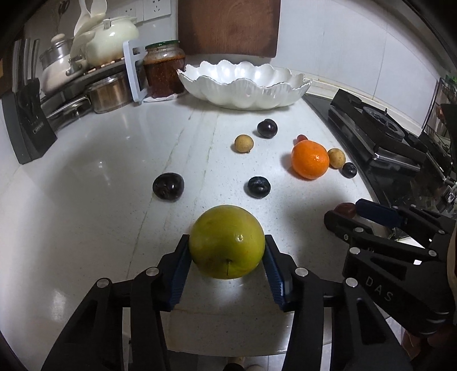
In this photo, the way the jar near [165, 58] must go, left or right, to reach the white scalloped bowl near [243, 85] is right.
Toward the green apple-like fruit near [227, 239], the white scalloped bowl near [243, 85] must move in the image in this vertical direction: down.
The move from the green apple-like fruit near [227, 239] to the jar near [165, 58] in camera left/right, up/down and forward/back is 13.2 cm left, 31.7 cm up and 18.9 cm forward.
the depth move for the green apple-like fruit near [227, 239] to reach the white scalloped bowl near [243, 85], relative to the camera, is farther
